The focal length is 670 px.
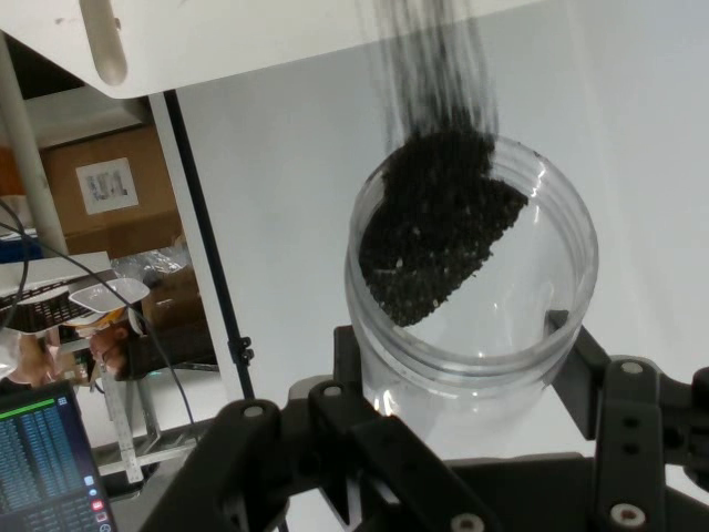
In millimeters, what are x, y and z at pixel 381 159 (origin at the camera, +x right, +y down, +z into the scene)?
(44, -181, 1140)

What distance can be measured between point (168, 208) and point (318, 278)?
0.377m

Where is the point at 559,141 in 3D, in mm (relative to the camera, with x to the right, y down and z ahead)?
(338, -206, 1116)

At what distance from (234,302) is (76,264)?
267 mm

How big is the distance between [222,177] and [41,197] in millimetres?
290

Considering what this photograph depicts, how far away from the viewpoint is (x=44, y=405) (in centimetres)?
100.7

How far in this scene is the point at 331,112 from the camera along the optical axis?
1.136 metres

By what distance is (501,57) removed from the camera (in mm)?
1103

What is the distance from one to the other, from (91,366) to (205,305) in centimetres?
292.6

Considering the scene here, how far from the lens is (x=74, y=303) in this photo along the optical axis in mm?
1729

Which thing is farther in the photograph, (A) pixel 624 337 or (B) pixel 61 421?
(A) pixel 624 337

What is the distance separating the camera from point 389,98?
1.125 metres

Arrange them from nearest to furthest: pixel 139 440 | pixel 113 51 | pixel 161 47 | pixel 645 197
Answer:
pixel 113 51 → pixel 161 47 → pixel 645 197 → pixel 139 440

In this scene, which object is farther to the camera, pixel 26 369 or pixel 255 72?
pixel 26 369

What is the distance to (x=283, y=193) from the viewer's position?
115.5cm

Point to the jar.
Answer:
[548, 320]

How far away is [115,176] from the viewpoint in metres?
1.337

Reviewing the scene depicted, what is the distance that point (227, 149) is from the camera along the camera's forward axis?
115.3cm
